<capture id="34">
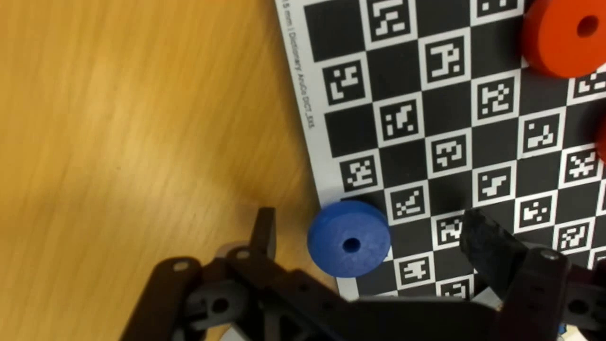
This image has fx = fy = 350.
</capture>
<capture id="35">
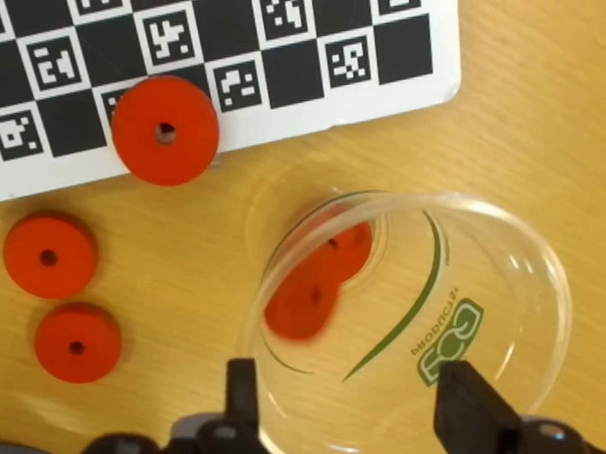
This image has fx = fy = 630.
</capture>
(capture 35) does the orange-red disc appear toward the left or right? Left
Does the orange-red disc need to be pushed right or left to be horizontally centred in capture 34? Left
